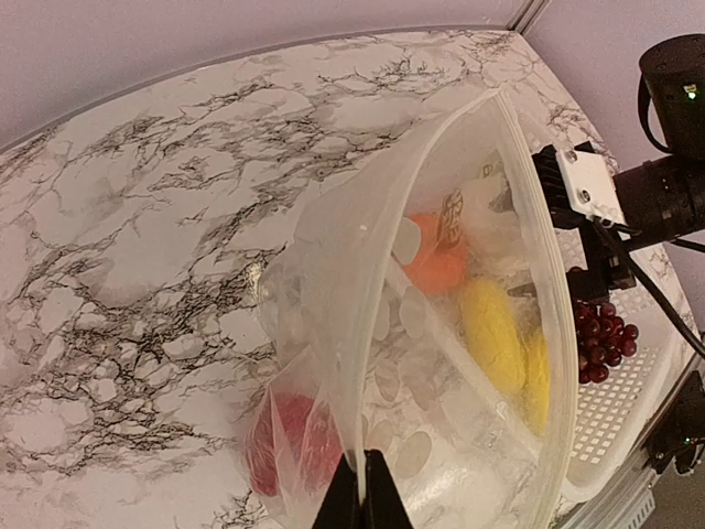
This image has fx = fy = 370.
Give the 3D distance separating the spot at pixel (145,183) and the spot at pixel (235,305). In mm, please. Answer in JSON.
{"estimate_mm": 170}
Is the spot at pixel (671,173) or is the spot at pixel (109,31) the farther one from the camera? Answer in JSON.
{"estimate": "spot at pixel (109,31)"}
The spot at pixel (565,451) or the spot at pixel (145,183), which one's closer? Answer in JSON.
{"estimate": "spot at pixel (565,451)"}
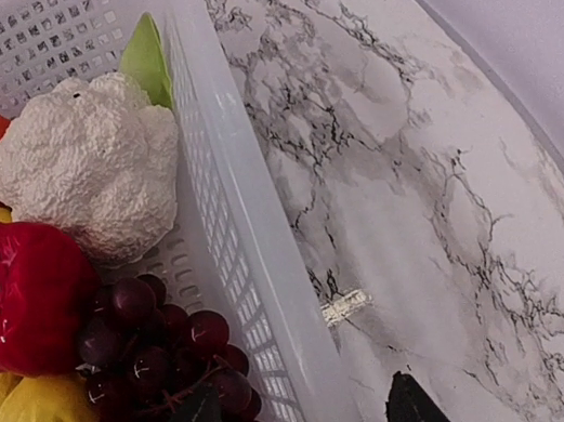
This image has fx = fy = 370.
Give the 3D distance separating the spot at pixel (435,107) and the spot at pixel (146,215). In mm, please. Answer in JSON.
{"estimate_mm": 202}
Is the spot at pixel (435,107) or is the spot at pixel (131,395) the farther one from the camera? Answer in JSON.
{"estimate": "spot at pixel (435,107)"}
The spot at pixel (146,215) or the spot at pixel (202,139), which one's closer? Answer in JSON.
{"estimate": "spot at pixel (202,139)"}
